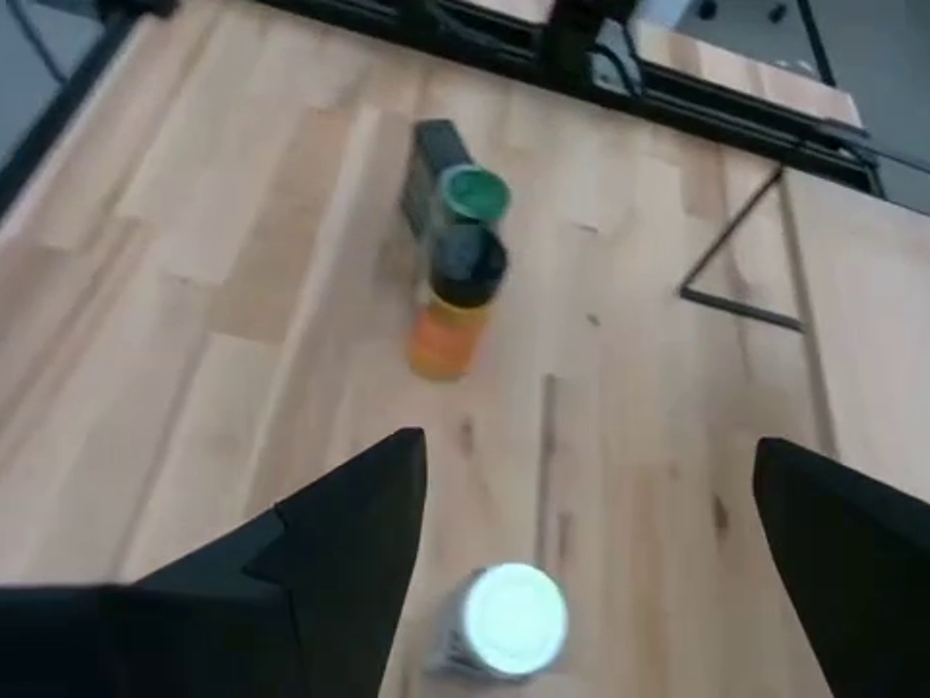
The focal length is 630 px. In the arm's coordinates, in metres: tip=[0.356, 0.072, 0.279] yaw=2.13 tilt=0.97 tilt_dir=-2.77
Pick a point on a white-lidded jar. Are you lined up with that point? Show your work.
White-lidded jar: at (504, 617)
Where the gripper would land, going straight down: (414, 669)
Error right in the picture ≈ 0.026 m
Error up in the picture ≈ 0.009 m
Picture right, in the arm's axes = (cos(yaw), sin(yaw)) = (cos(2.13), sin(2.13)) = (-0.531, 0.848)
Picture up, in the arm's axes = (-sin(yaw), cos(yaw)) = (-0.848, -0.531)
Move = error right × picture right + error up × picture up = 0.026 × (-0.531, 0.848) + 0.009 × (-0.848, -0.531) = (-0.021, 0.017) m
Goal = tip + move = (0.356, 0.072) + (-0.021, 0.017) = (0.335, 0.089) m
Distance to move = √((-0.021)² + 0.017²) = 0.027 m
Lined up (within 0.02 m)? 0.027 ≥ 0.02, so no
